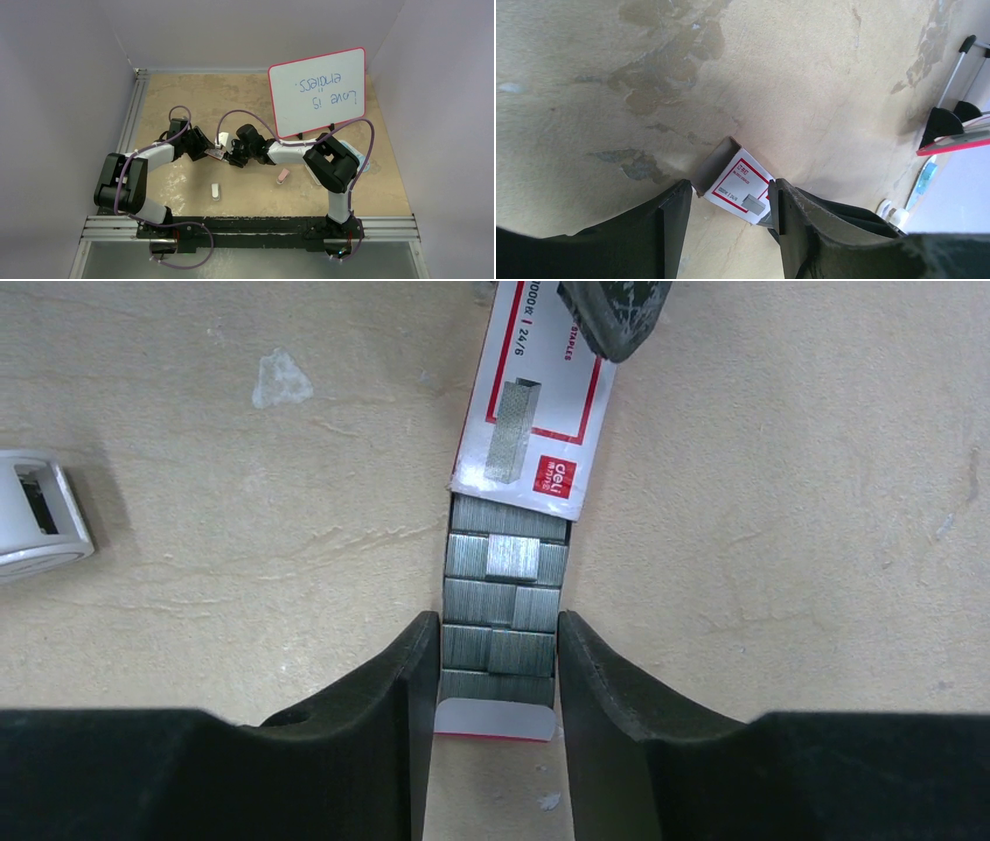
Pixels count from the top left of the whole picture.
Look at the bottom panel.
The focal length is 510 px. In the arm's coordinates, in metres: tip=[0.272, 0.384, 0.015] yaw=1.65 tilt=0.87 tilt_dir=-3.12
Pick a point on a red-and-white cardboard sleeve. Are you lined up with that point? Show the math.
Red-and-white cardboard sleeve: at (531, 410)
Spot straight below the gripper: (499, 621)
Gap right in the image ~ 0.008 m
Gap up in the image ~ 0.059 m
Image right, in the arm's axes = (cos(yaw), sin(yaw)) = (cos(1.65), sin(1.65)) = (-0.079, 0.997)
Image up, in the arm's axes = (-sin(yaw), cos(yaw)) = (-0.997, -0.079)
Move = gap right * image right + gap up * image up = 0.008 * (-0.079, 0.997) + 0.059 * (-0.997, -0.079) = (-0.059, 0.003) m
Goal = tip + move = (0.272, 0.384) + (-0.059, 0.003) = (0.213, 0.387) m
Distance to move = sqrt((-0.059)**2 + 0.003**2) = 0.059 m
Lined up (within 0.02 m)? 0.059 >= 0.02, so no
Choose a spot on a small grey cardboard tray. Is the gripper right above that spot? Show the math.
Small grey cardboard tray: at (497, 719)
Spot straight below the gripper: (499, 621)
Gap right in the image ~ -0.001 m
Gap up in the image ~ -0.028 m
Image right, in the arm's axes = (cos(yaw), sin(yaw)) = (cos(1.65), sin(1.65)) = (-0.079, 0.997)
Image up, in the arm's axes = (-sin(yaw), cos(yaw)) = (-0.997, -0.079)
Move = gap right * image right + gap up * image up = -0.001 * (-0.079, 0.997) + (-0.028) * (-0.997, -0.079) = (0.028, 0.001) m
Goal = tip + move = (0.272, 0.384) + (0.028, 0.001) = (0.300, 0.385) m
Distance to move = sqrt(0.028**2 + 0.001**2) = 0.028 m
Lined up (within 0.02 m)? 0.028 >= 0.02, so no
